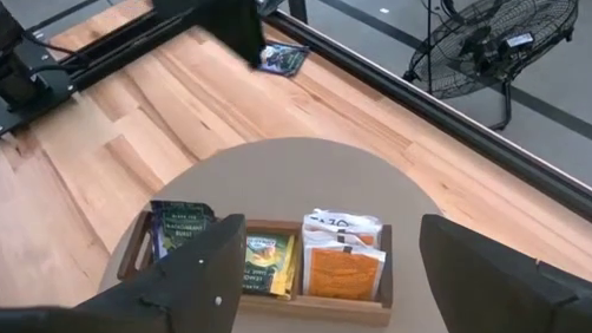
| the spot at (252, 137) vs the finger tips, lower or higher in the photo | higher |
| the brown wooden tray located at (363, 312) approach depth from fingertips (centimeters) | 16.1 |
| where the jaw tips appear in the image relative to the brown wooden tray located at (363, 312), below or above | above |
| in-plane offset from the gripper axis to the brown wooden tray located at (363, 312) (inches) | right: 1.6, down: 6.8 |
